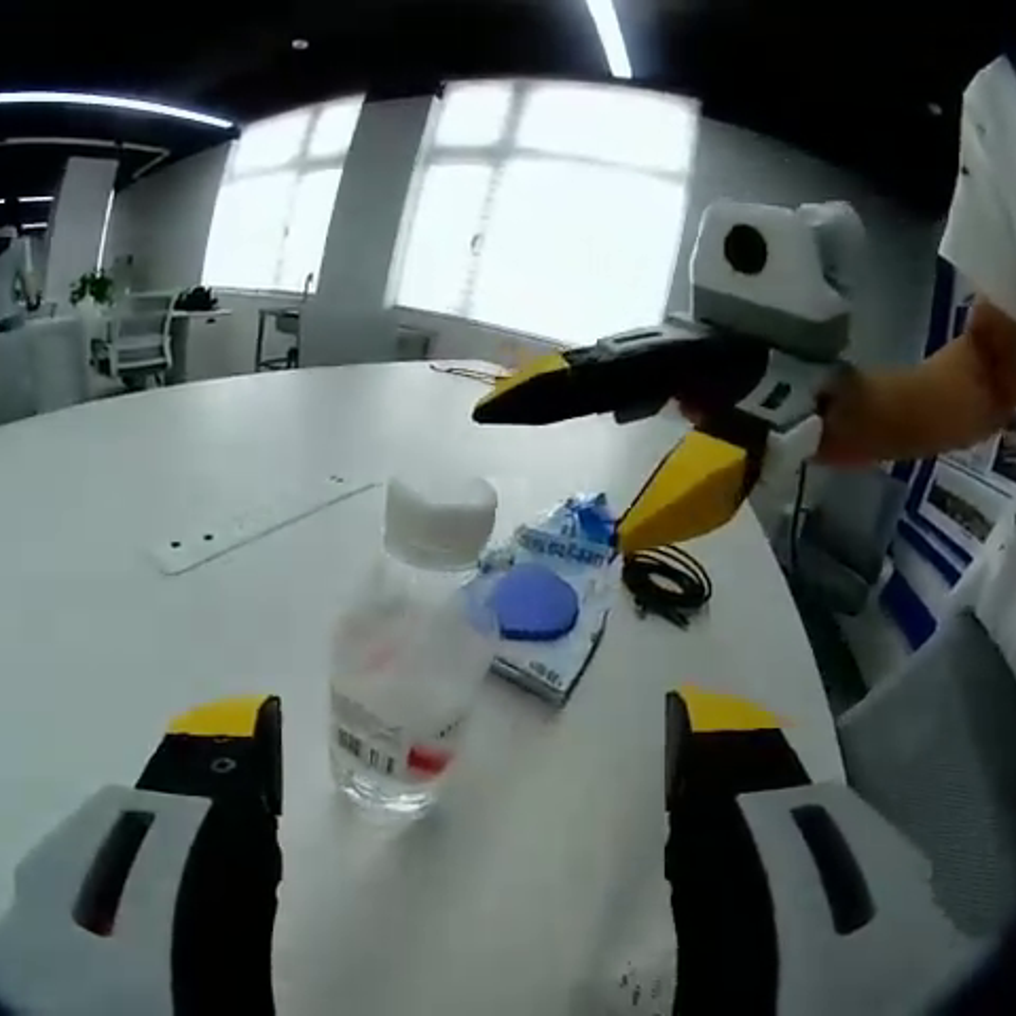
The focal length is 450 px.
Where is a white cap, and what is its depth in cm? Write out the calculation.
Position in the image: (441, 517)
Opposite edges: (386, 522), (494, 522)
Size in pixels = 494 − 386 = 108 px
Actual size ≈ 3.0 cm
Distance = focal length × actual size ÷ size in pixels = 450 × 3.0 ÷ 108 = 12.5 cm
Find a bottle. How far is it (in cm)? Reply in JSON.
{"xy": [415, 636], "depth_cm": 12.7}
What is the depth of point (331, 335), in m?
1.55
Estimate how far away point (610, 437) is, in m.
1.11
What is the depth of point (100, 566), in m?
0.27
